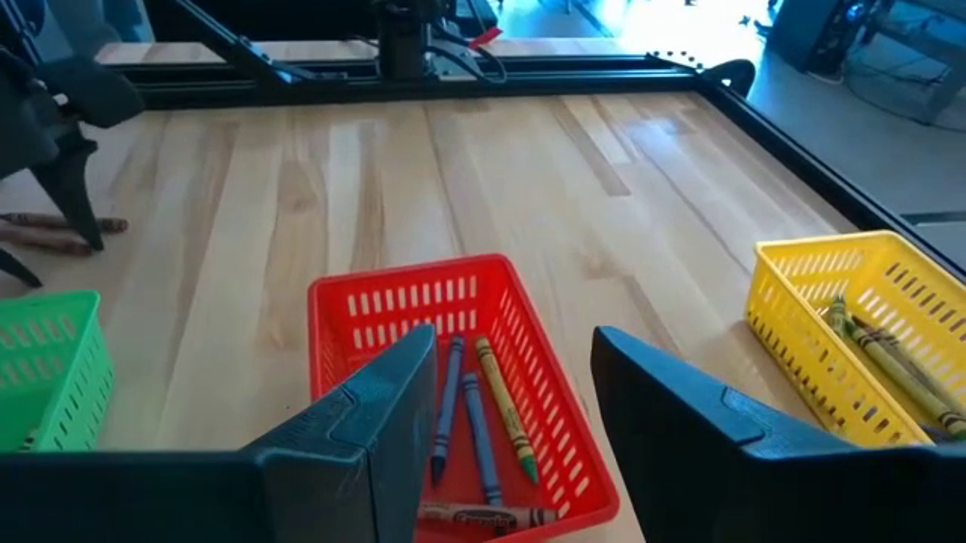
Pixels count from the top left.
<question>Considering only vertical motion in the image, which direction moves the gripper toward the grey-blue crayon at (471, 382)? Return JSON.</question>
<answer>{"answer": "down"}</answer>
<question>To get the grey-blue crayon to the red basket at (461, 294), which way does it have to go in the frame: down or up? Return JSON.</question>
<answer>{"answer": "up"}</answer>
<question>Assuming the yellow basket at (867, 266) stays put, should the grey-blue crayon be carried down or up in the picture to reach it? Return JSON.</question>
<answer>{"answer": "up"}</answer>
